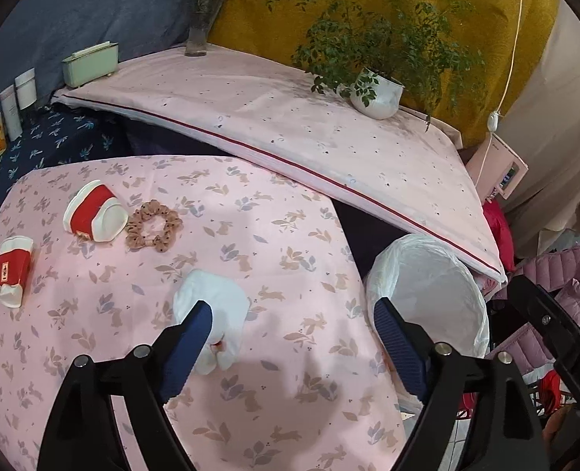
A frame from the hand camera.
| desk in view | YES |
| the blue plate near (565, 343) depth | no blue plate in view |
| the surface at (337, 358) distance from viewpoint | 23.0 cm |
